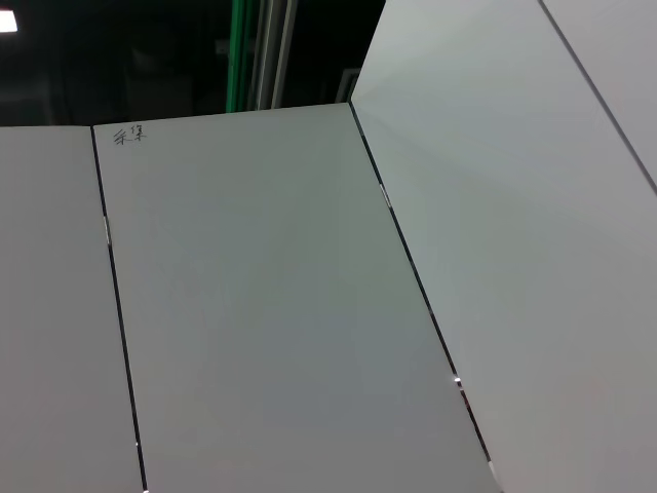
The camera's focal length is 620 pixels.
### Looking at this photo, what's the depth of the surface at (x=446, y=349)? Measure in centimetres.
Looks like 79.6 centimetres.

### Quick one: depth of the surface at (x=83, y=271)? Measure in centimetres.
The surface at (x=83, y=271) sits about 79.2 centimetres away.

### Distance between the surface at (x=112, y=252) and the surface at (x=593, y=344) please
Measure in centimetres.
Approximately 58.3 centimetres.

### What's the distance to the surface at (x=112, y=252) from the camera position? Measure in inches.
Approximately 31.9 inches.

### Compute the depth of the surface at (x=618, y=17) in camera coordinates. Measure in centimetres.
Looks like 50.5 centimetres.

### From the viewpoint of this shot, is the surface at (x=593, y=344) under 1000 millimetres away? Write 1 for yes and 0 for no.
1

